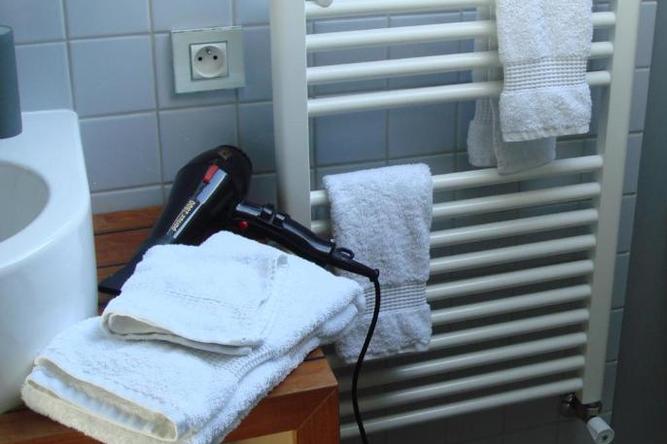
Measured end to end, the hair dryer is approximately 0.26 metres.
The real width of the white outlet cover is roughly 0.09 metres.
The camera's distance to the white towel on wooden counter at (180, 378) comes out to 1.68 metres.
The white outlet cover appears at a camera distance of 2.04 metres.
